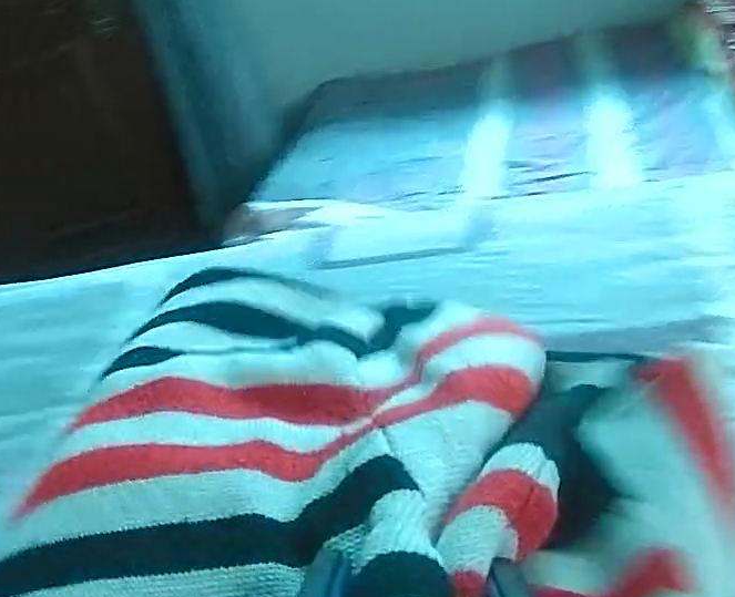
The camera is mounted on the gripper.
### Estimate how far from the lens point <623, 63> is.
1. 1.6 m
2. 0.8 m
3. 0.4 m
1.

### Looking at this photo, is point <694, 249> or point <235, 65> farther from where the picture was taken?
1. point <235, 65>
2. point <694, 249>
1.

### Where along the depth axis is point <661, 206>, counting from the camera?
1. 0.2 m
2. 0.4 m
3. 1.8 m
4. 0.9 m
2.

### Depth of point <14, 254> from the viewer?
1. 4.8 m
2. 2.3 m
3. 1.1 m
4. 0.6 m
2.

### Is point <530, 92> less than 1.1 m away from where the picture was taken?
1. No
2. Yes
1.

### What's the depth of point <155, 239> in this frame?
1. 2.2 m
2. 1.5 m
1.

